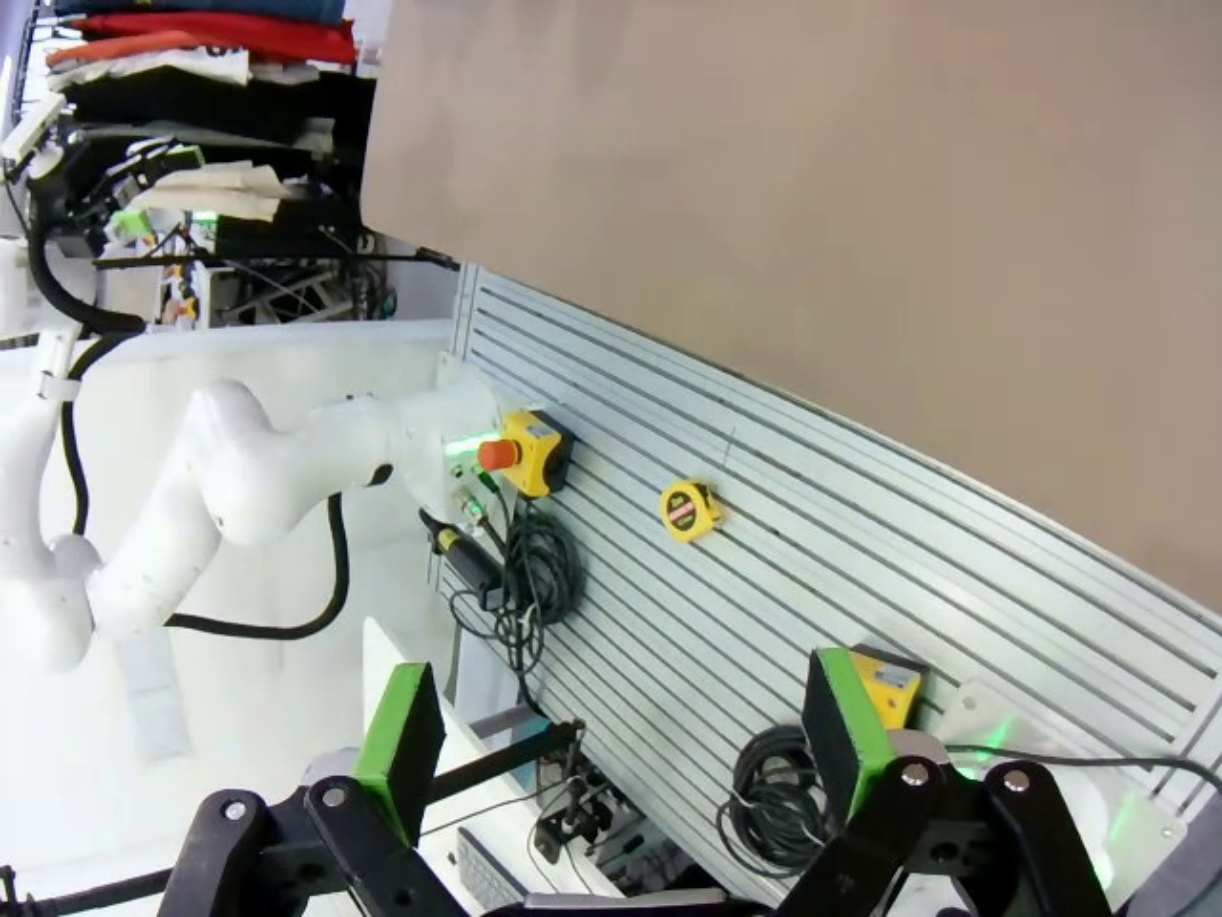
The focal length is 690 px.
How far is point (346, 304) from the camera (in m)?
3.340
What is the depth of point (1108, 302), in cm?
28.1
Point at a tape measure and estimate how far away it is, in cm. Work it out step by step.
Pixel: (690, 509)
Endpoints: (674, 482), (703, 536)
Size in pixels = sqrt((703 - 674)^2 + (536 - 482)^2) = 61 px
Physical size: about 6.0 cm
Distance from the camera = focal length * physical size / size in pixels = 690 * 6.0 / 61 = 67.9 cm
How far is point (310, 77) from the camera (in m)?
1.480
